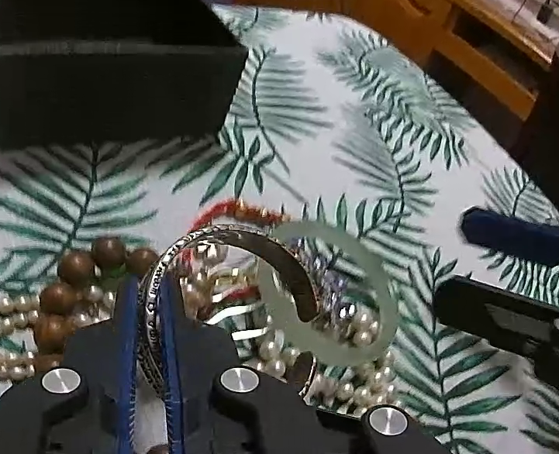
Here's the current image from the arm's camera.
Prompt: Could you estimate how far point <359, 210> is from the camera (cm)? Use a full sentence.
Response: From the lens, point <359, 210> is about 27.2 cm away.

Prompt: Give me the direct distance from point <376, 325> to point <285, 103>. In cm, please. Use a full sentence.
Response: Point <376, 325> and point <285, 103> sit about 17.4 cm from each other.

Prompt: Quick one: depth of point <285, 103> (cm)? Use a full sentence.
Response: From the viewpoint of this photo, point <285, 103> is 32.0 cm away.

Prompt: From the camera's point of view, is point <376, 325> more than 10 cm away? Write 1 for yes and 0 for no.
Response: 1

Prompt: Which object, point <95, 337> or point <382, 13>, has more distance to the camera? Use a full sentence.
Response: Looking at point <95, 337> and point <382, 13>, the one further back is point <382, 13>.

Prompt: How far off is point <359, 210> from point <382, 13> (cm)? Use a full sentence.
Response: In the real scene, point <382, 13> and point <359, 210> are separated by 130.6 cm, point to point.

